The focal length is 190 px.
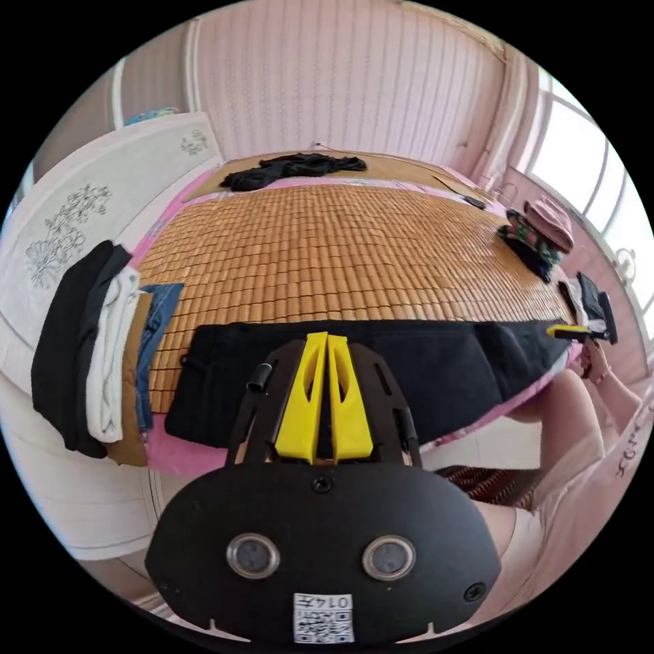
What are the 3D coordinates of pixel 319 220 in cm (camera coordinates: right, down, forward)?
(-4.2, -43.1, 66.5)

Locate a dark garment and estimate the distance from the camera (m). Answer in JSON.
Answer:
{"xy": [293, 169], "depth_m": 0.927}

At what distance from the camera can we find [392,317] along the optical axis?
0.447 meters

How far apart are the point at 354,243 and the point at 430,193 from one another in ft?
3.047

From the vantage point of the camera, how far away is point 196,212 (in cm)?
75.1

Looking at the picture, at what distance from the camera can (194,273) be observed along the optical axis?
512 millimetres

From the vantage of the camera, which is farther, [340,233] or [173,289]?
[340,233]

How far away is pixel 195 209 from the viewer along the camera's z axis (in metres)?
0.774

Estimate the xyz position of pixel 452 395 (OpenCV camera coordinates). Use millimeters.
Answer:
(259, 134, 351)

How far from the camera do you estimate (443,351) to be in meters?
0.395

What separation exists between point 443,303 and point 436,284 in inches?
2.88

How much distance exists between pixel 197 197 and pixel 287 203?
747 mm

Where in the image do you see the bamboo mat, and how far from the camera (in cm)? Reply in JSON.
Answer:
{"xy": [354, 245], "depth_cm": 58.6}

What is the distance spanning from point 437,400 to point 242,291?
53.0 centimetres

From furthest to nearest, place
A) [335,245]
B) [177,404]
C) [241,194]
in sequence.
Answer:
[241,194] → [335,245] → [177,404]

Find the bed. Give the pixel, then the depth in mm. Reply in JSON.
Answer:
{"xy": [184, 460], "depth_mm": 279}

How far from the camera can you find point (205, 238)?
61.4cm

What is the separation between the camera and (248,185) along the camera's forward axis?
84.9 centimetres

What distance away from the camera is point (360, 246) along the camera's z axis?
1.914 ft

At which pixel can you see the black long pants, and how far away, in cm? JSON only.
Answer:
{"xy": [437, 371], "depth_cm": 37.3}

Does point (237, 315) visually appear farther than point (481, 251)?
No
